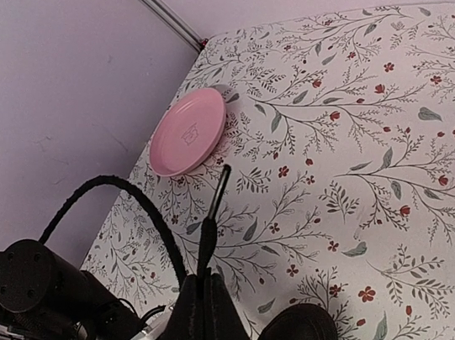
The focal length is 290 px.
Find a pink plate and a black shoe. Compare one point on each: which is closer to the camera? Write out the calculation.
Pink plate: at (188, 132), depth ≈ 57.4 cm
Black shoe: at (304, 322), depth ≈ 21.3 cm
Comparison: 21.3 < 57.4
Closer: black shoe
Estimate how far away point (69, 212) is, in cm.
65.6
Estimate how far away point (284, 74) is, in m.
0.47
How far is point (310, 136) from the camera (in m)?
0.38
